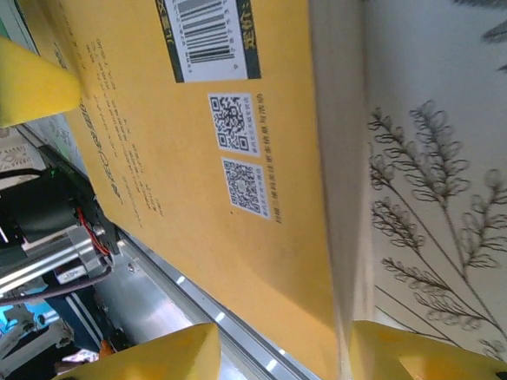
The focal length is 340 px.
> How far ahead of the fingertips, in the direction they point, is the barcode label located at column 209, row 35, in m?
0.020
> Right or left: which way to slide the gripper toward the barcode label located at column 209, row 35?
left
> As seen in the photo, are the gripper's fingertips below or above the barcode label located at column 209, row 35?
below
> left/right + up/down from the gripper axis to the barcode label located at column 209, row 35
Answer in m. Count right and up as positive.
(-0.018, 0.075)
